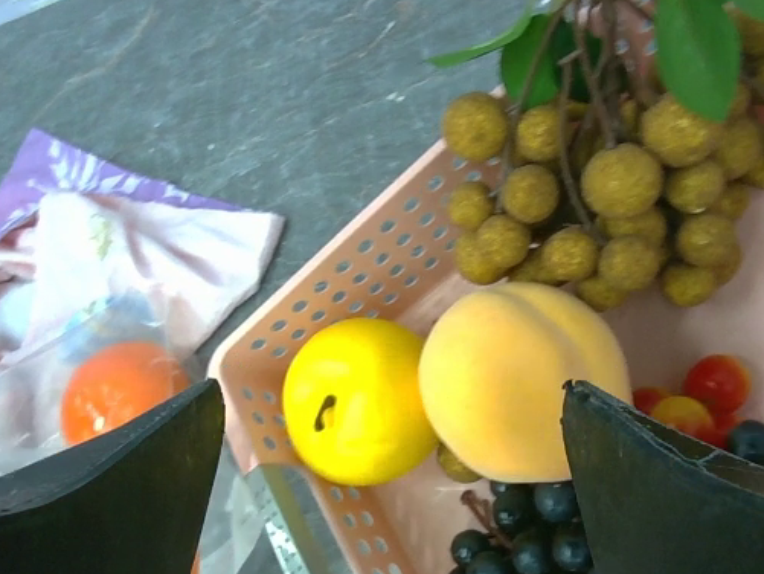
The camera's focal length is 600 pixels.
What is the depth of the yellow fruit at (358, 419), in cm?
27.6
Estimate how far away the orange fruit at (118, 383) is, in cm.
35.3
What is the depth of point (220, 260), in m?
0.404
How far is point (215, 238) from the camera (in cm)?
41.2
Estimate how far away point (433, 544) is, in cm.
30.2
